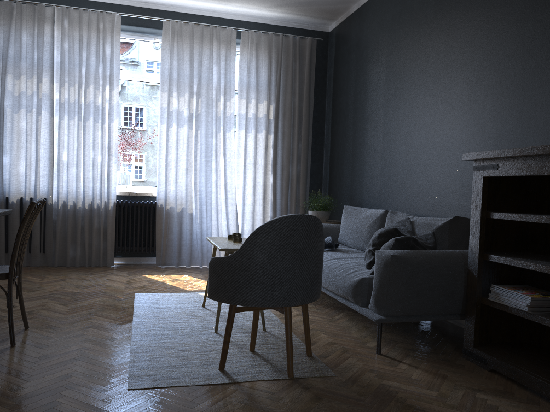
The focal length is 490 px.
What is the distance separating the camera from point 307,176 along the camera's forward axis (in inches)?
235

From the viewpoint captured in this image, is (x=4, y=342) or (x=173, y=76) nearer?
(x=4, y=342)

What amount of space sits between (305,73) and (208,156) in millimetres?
1560

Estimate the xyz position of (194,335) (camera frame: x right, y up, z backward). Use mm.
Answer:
(-501, -801, -2993)

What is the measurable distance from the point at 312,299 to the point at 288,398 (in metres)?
0.51

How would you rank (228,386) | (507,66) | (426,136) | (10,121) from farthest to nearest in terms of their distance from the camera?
(10,121) → (426,136) → (507,66) → (228,386)

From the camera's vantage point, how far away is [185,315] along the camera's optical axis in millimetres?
3462

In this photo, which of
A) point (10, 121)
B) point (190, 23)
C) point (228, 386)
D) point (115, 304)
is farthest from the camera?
point (190, 23)

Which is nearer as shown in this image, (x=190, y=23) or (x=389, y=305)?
(x=389, y=305)

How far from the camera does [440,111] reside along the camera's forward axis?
3781 mm

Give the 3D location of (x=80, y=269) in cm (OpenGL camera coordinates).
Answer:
(-208, -68, -518)

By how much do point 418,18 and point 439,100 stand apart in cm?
84

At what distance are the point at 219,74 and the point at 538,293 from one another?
4191mm

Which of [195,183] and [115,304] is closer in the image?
[115,304]

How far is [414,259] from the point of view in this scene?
273 cm

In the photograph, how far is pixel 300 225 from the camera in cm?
230

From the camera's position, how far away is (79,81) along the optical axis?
5212 millimetres

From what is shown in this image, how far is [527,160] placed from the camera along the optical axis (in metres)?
2.35

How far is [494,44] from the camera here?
322 cm

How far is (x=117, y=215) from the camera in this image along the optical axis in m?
5.42

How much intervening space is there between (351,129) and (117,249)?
2941mm

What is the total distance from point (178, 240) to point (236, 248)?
265 cm

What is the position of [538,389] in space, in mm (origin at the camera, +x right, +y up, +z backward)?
(1222, -852, -2237)
